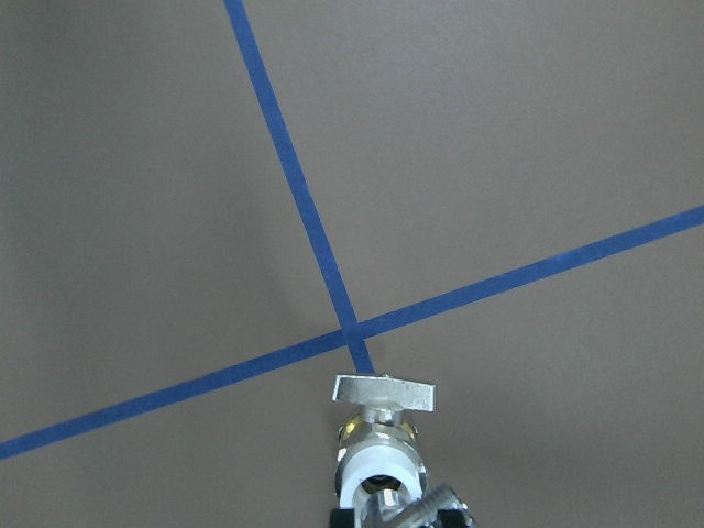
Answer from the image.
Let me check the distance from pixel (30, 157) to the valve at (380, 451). 26.1 centimeters.
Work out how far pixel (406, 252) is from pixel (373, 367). 7.0 centimeters.
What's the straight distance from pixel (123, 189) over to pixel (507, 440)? 26.7 centimeters.
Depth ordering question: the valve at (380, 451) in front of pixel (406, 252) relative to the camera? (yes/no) Yes.
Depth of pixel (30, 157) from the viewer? 29.9 centimeters.
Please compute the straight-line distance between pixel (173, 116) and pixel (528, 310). 23.4 centimeters.
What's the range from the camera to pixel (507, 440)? 29.4 centimeters.
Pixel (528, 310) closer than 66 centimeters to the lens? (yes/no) Yes.
